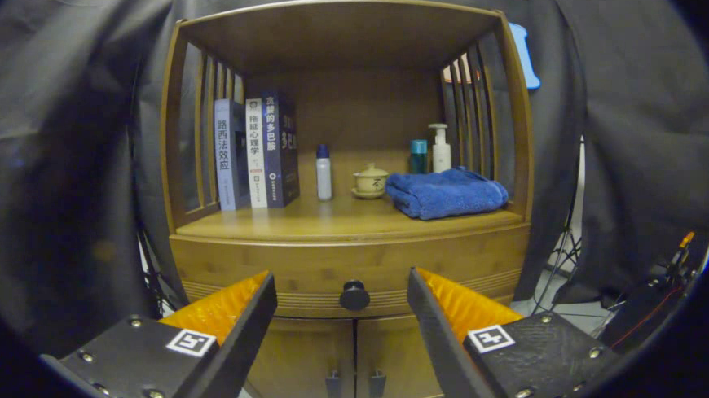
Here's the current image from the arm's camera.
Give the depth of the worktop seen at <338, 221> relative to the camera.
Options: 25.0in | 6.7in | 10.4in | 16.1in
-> 16.1in
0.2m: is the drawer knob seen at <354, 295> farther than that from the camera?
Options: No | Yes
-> Yes
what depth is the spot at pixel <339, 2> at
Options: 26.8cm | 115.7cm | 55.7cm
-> 26.8cm
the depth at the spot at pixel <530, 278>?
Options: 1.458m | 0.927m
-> 0.927m
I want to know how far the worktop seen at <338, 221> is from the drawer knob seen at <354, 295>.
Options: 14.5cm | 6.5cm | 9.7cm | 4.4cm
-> 14.5cm
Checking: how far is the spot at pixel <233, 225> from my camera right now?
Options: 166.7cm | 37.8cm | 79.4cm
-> 37.8cm
